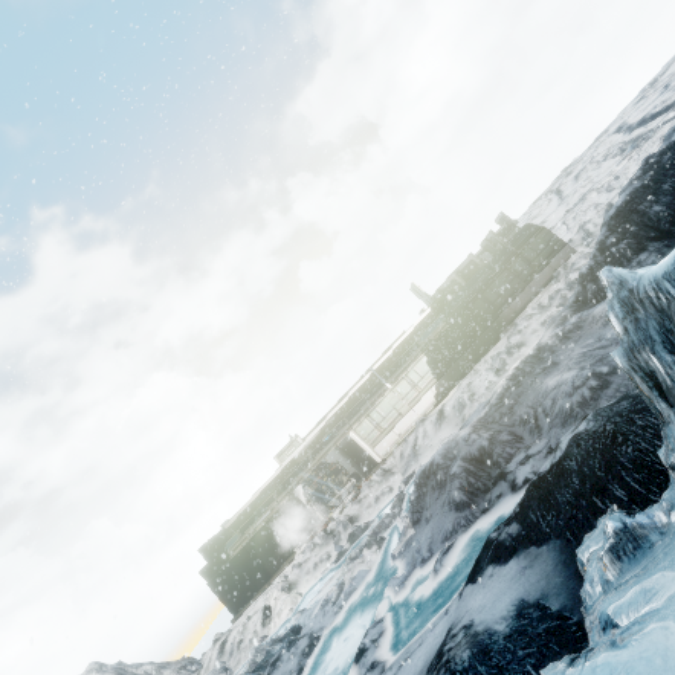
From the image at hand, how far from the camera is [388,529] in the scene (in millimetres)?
22080

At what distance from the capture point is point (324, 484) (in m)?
41.1

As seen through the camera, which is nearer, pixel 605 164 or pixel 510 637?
pixel 510 637

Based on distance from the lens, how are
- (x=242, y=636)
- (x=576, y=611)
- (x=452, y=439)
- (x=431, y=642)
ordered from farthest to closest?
(x=242, y=636)
(x=452, y=439)
(x=431, y=642)
(x=576, y=611)

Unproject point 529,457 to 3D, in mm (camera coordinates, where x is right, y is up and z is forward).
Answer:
(5132, -3229, 14127)

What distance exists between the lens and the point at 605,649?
19.4ft

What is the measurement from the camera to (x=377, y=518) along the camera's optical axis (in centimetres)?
2598

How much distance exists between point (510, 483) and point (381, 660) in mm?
5604

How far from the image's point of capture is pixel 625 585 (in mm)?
6409

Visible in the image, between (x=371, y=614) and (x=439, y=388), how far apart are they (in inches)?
706

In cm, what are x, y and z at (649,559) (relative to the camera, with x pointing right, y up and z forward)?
(362, -259, 630)

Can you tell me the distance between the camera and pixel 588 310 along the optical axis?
18528mm

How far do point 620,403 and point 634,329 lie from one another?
4774mm

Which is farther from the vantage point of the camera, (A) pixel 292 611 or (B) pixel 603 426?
(A) pixel 292 611

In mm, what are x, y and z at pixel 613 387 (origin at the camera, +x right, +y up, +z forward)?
(6872, -1212, 13239)

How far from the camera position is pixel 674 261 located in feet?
17.2

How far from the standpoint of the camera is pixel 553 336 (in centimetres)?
1855

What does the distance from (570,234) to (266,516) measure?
30.4 m

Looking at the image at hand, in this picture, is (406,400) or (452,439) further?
(406,400)

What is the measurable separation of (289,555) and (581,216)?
33.1m

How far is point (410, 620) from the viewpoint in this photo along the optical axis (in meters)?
13.5

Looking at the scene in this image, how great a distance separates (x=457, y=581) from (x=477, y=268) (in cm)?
2518

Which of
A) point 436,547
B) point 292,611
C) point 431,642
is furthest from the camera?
point 292,611
